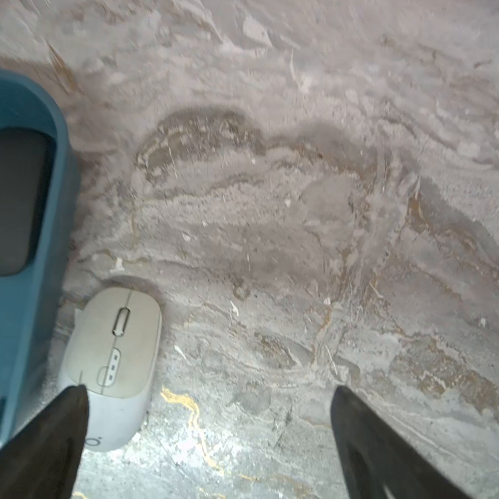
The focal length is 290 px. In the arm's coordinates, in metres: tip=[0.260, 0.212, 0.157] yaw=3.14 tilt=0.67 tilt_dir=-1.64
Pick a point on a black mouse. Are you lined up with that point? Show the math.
Black mouse: pixel (1, 198)
Spot straight below the gripper: (202, 340)
Error right in the picture ≈ -0.152 m
Error up in the picture ≈ 0.099 m
Picture right, in the arm's axes = (cos(yaw), sin(yaw)) = (cos(3.14), sin(3.14)) = (-1.000, 0.002)
Picture up, in the arm's axes = (-sin(yaw), cos(yaw)) = (-0.002, -1.000)
Move = error right * picture right + error up * picture up = -0.152 * (-1.000, 0.002) + 0.099 * (-0.002, -1.000) = (0.152, -0.099) m
Target = tip + move = (0.260, 0.212) + (0.152, -0.099) = (0.412, 0.113) m
Length of the move = sqrt(0.152^2 + (-0.099)^2) = 0.181 m
Lined up (within 0.02 m)? 0.181 >= 0.02, so no
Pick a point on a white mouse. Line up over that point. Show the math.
White mouse: pixel (114, 340)
Spot straight below the gripper: (202, 340)
Error right in the picture ≈ -0.061 m
Error up in the picture ≈ 0.005 m
Picture right, in the arm's axes = (cos(yaw), sin(yaw)) = (cos(3.14), sin(3.14)) = (-1.000, 0.002)
Picture up, in the arm's axes = (-sin(yaw), cos(yaw)) = (-0.002, -1.000)
Move = error right * picture right + error up * picture up = -0.061 * (-1.000, 0.002) + 0.005 * (-0.002, -1.000) = (0.061, -0.005) m
Target = tip + move = (0.260, 0.212) + (0.061, -0.005) = (0.321, 0.207) m
Length of the move = sqrt(0.061^2 + (-0.005)^2) = 0.061 m
Lined up before the move (within 0.02 m)? 0.061 >= 0.02, so no
